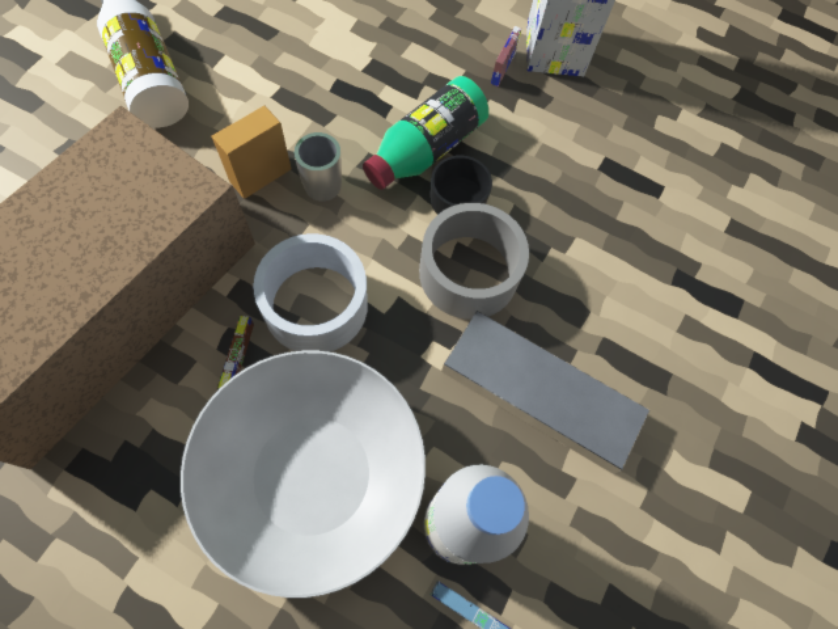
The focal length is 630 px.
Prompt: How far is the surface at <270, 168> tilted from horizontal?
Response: Approximately 90°.

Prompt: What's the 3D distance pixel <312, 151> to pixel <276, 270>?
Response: Approximately 12.3 centimetres.

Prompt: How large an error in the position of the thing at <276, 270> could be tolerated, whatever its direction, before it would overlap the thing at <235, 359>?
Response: Approximately 1.0 centimetres.

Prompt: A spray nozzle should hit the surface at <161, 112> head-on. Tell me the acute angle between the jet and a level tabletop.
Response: Approximately 0°.

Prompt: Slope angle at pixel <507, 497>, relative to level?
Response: Approximately 0°.

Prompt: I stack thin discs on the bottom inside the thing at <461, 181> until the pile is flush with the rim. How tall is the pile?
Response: Approximately 2.9 centimetres.

